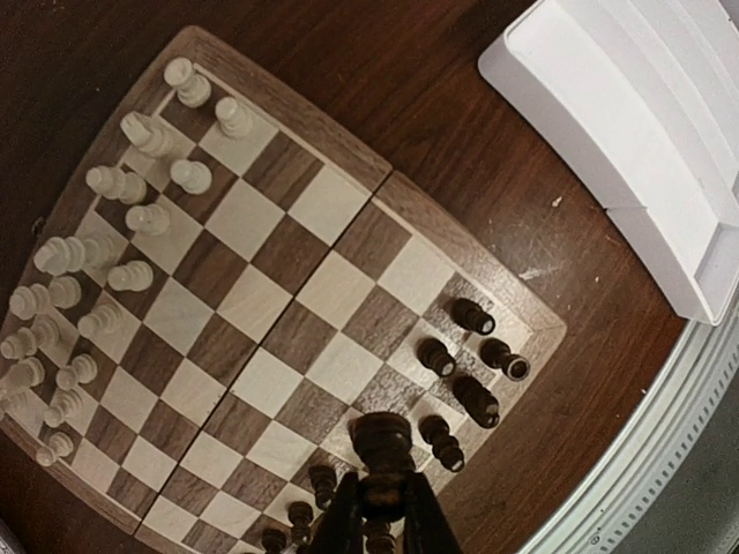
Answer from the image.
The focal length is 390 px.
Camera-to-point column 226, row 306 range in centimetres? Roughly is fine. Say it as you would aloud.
eighteen centimetres
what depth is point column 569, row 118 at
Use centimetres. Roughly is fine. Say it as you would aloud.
nineteen centimetres
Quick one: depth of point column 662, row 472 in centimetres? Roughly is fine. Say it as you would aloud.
twenty-nine centimetres
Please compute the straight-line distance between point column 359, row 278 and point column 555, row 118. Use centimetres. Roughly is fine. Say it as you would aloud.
fifteen centimetres
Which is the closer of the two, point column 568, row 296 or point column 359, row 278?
point column 359, row 278
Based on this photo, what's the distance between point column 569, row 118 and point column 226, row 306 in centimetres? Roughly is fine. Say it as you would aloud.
twenty-one centimetres
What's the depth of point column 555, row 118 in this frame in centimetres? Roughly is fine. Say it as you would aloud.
twenty centimetres
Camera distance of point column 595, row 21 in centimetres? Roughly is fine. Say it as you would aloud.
twenty-one centimetres
